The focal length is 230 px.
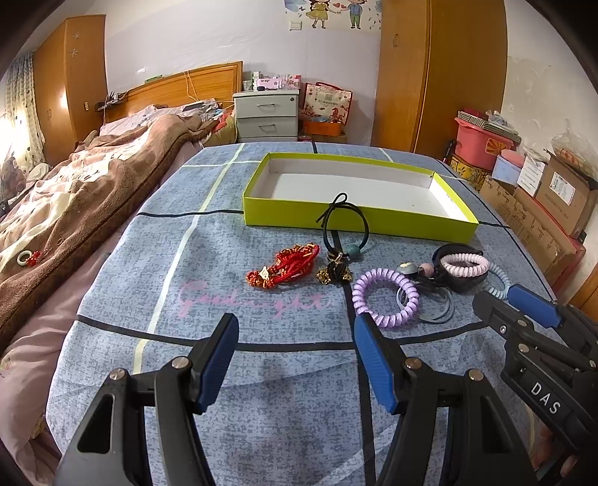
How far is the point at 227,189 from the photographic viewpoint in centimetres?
30.4

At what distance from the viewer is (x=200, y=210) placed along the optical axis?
0.871ft

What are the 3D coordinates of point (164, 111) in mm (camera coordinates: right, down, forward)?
(-987, -1104, 1266)

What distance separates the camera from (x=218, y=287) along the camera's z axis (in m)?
0.185

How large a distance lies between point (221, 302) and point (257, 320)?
34mm

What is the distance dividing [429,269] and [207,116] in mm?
1564

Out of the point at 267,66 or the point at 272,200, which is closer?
the point at 272,200

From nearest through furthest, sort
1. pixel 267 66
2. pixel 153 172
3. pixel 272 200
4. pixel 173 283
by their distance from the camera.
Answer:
1. pixel 173 283
2. pixel 272 200
3. pixel 153 172
4. pixel 267 66

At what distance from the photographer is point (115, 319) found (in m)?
0.149

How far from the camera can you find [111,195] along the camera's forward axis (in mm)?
434

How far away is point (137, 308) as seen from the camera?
16.0 centimetres

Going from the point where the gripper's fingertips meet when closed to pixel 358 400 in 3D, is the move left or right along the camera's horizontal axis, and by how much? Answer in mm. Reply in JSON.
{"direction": "right", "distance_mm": 39}

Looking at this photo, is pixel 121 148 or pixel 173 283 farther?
pixel 121 148

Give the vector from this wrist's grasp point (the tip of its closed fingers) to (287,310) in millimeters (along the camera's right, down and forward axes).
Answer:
(-6, 5, 39)

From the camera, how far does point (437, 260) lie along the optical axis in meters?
0.198

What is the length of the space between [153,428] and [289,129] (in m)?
1.489

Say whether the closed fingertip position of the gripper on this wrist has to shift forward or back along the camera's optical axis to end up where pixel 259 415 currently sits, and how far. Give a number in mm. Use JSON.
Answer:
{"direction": "back", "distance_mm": 19}

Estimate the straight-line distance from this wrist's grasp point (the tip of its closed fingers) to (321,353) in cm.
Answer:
3.4

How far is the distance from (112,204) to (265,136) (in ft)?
3.655

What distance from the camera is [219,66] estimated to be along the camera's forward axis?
3.989ft

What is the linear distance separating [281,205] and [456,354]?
0.206 meters

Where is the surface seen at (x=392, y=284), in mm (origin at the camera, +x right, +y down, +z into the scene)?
(86, 24, 189)

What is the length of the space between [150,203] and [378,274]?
1.005 feet

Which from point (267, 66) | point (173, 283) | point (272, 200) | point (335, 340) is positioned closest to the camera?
point (335, 340)

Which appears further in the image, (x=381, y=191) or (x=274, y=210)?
(x=381, y=191)

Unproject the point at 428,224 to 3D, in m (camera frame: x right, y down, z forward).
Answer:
(0.144, -0.036, 0.218)

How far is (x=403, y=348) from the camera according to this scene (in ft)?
0.464
